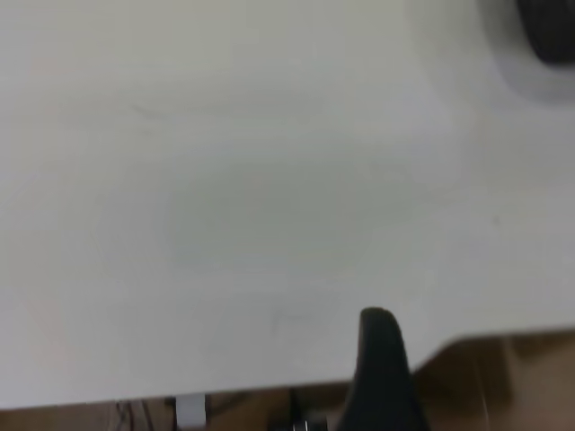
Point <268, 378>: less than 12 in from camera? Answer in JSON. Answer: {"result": false}
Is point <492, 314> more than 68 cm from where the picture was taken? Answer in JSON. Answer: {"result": false}
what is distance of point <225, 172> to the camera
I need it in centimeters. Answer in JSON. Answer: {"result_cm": 45.4}
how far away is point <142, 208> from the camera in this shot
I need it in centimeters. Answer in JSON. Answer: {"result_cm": 43.9}
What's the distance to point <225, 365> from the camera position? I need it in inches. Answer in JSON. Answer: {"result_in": 15.9}
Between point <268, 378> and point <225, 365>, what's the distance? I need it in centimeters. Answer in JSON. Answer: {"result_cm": 3.3}
